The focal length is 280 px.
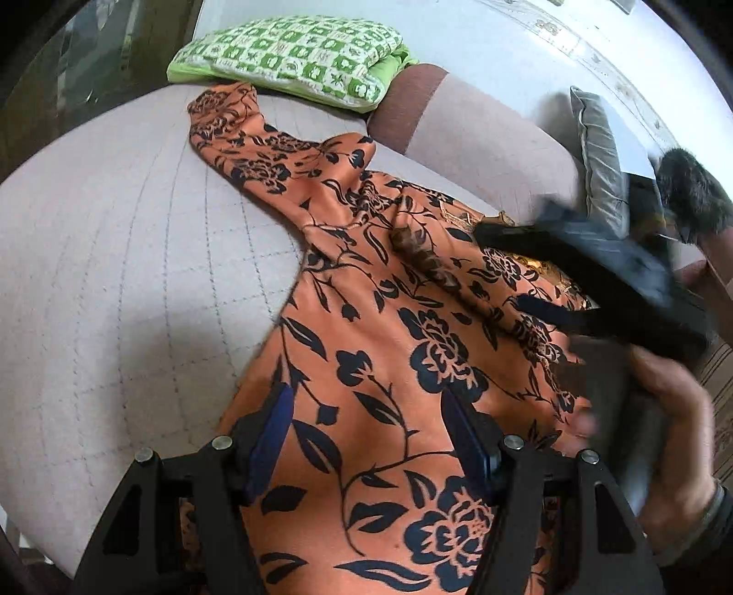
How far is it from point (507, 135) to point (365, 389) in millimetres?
551

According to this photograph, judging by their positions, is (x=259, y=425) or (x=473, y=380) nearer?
(x=259, y=425)

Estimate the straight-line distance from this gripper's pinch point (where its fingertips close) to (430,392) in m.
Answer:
0.06

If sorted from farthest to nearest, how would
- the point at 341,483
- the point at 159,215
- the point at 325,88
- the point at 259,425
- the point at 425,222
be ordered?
1. the point at 325,88
2. the point at 425,222
3. the point at 159,215
4. the point at 341,483
5. the point at 259,425

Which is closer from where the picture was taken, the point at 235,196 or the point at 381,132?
the point at 235,196

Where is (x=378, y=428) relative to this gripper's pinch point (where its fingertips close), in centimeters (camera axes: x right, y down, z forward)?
(0.7, 2.8, 1.0)

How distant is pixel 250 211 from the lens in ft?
0.71

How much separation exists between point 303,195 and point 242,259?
0.08 metres

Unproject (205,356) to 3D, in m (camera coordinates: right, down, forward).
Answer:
(-0.088, 0.025, 0.137)

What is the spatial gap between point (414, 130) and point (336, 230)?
1.279 feet

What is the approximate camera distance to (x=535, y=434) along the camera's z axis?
173 millimetres

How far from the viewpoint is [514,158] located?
1.431ft

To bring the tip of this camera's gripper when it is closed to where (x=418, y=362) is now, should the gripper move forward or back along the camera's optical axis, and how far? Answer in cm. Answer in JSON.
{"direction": "forward", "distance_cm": 4.4}

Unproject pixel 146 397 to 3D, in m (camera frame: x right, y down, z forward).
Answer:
(-0.114, 0.045, 0.109)

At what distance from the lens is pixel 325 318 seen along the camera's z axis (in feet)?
0.55

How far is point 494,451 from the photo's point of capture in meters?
0.07

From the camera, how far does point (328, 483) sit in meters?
0.11

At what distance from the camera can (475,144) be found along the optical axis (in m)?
0.44

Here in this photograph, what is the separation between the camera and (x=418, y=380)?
16.8cm

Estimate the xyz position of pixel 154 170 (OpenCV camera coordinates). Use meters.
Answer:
(-0.221, -0.147, 0.207)

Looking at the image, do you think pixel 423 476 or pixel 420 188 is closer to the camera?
pixel 423 476

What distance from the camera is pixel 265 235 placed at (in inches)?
8.14

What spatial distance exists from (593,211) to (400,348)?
543 millimetres

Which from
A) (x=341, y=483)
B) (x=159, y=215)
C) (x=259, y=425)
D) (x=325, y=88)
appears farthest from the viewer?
(x=325, y=88)

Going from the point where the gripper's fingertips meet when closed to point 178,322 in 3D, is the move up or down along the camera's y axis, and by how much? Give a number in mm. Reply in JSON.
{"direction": "up", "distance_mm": 28}

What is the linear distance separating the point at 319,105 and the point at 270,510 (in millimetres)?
613

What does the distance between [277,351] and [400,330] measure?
79 mm
